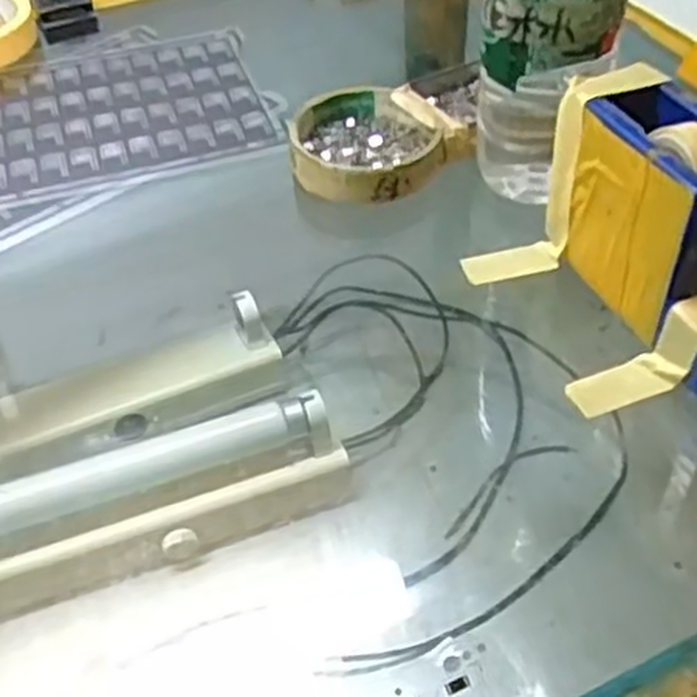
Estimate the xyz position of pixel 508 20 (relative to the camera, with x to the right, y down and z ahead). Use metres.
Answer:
(0.071, -0.146, 0.400)

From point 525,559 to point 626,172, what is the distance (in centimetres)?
24.0

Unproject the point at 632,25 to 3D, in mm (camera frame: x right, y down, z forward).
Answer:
(193, -219, 609)

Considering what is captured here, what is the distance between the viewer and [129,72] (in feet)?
1.939

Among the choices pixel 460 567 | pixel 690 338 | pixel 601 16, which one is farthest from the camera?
pixel 460 567

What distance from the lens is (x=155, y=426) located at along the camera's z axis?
1.895ft

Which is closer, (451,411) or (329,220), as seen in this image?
(329,220)

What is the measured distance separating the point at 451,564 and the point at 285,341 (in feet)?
0.698

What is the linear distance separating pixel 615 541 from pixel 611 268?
196 millimetres

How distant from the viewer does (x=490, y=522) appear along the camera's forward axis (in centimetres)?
52.8

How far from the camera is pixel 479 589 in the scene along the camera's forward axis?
1.624 ft

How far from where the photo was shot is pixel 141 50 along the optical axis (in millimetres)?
610

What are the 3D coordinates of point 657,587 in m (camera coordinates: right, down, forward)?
(0.170, 0.132, 0.493)

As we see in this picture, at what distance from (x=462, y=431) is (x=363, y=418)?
6.6cm

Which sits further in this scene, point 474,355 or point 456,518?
point 474,355

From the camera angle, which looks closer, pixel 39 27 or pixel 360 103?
pixel 360 103

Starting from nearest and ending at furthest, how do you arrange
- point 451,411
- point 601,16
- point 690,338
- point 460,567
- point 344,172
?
1. point 690,338
2. point 601,16
3. point 344,172
4. point 460,567
5. point 451,411

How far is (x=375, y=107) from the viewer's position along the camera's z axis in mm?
521

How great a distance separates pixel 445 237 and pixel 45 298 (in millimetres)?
289

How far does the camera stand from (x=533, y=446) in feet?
1.852

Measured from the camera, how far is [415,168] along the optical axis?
46.8 centimetres

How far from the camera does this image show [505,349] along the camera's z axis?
62.6 cm

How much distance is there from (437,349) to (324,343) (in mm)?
80
